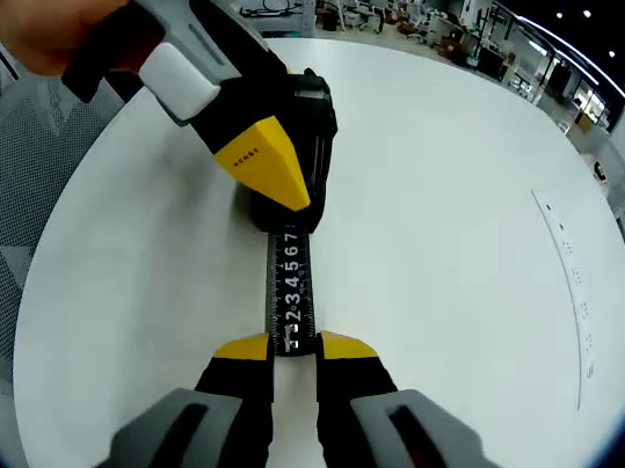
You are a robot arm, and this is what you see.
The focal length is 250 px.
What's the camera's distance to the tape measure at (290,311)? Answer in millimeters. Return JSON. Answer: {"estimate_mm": 120}
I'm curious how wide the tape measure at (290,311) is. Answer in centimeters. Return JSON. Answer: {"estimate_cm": 2.4}
